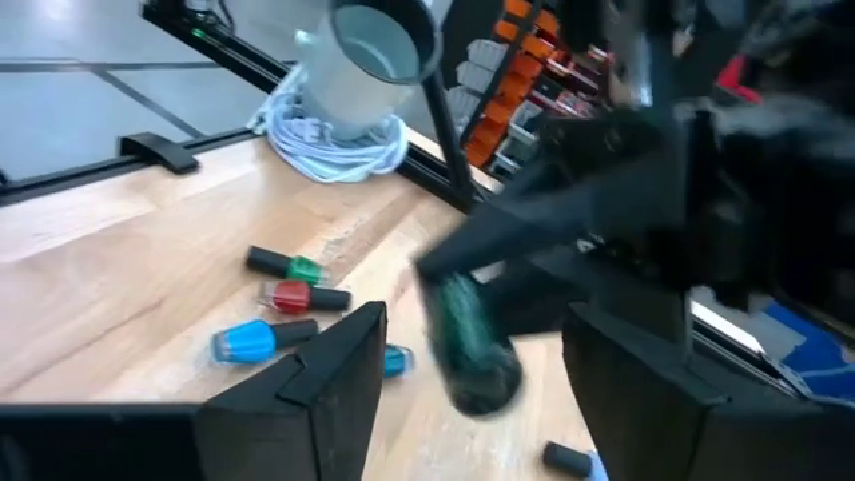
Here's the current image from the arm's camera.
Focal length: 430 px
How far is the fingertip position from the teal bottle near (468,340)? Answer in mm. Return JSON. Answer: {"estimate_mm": 13}
